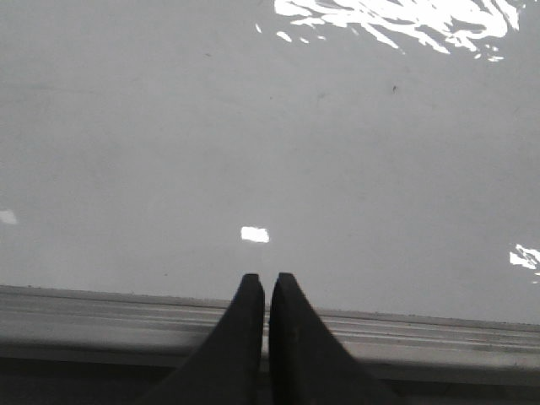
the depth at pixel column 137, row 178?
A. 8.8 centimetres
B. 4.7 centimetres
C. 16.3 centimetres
C.
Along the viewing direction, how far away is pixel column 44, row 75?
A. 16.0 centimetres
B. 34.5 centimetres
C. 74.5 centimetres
A.
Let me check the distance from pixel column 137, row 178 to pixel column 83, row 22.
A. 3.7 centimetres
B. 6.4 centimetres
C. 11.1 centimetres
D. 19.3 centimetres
B.
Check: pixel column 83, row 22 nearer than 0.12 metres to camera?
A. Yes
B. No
B.
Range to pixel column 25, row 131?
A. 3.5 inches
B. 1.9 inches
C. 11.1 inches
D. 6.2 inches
D.
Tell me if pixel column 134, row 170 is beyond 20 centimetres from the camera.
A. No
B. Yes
A.
